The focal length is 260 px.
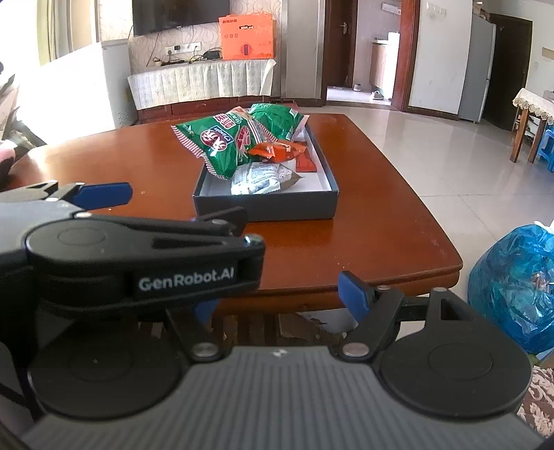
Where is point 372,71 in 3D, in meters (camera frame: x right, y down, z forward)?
(1.330, -2.087, 3.180)

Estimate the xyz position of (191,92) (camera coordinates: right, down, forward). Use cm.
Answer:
(-70.2, -93.9, 175.7)

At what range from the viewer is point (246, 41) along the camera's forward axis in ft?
5.100

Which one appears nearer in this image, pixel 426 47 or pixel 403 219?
pixel 403 219

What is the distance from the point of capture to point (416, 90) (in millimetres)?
2286

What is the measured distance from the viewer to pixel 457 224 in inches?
38.12

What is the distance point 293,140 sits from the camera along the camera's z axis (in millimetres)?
442

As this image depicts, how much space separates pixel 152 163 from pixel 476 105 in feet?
12.171

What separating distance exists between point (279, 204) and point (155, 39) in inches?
95.39

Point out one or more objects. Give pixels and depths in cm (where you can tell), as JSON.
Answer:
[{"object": "shallow dark grey cardboard box", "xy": [277, 204], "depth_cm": 27.7}, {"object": "blue plastic bag", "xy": [520, 284]}]

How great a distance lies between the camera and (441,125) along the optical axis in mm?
2226

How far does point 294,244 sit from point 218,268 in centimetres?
17.8

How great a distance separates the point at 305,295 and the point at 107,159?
1.569 feet

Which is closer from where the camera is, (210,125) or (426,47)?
(210,125)

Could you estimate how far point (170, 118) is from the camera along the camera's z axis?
1871mm

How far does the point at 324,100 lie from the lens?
230.5 cm

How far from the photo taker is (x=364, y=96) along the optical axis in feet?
9.456

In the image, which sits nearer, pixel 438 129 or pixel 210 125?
pixel 210 125
